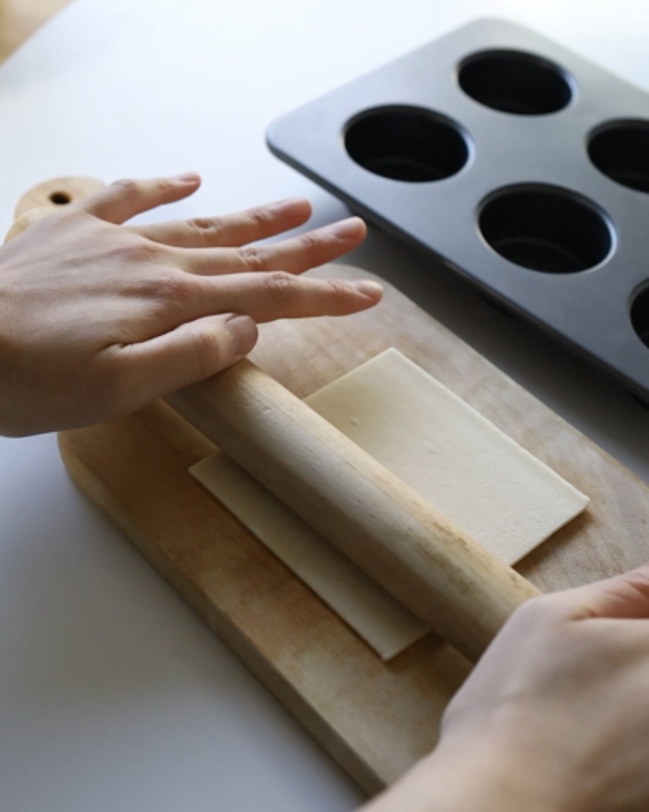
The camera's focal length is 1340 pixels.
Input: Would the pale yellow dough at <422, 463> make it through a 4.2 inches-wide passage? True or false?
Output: false
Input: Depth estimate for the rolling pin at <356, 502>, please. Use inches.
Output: 23.9 inches
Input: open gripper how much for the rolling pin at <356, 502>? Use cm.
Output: 4.1 centimetres
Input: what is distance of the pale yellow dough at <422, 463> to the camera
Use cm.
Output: 66.8 centimetres
